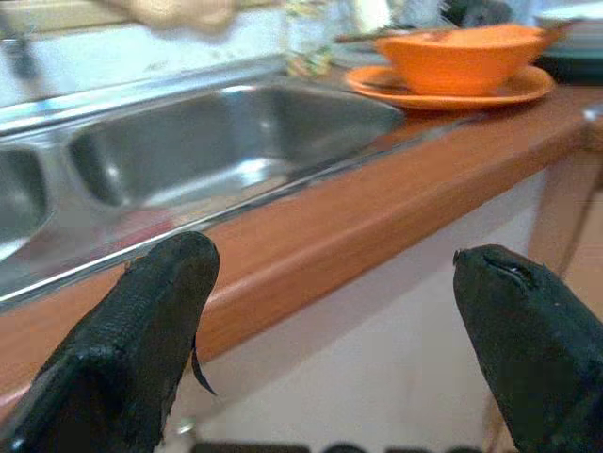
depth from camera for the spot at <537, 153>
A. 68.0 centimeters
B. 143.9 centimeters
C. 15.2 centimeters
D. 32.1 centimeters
D
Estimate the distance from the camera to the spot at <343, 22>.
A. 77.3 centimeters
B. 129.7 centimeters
A
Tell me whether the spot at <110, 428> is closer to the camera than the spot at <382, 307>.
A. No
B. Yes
B
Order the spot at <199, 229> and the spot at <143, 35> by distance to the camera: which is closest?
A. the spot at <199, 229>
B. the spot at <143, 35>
A
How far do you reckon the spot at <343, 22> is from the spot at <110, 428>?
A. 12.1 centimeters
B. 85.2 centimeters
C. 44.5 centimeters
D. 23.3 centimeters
B
